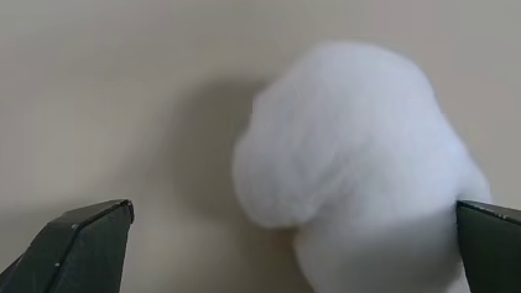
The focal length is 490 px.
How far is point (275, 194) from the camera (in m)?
0.10
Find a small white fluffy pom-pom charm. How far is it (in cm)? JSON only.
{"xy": [349, 157], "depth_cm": 9.3}
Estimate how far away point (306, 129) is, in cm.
9.6
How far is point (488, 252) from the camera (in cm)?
8.6
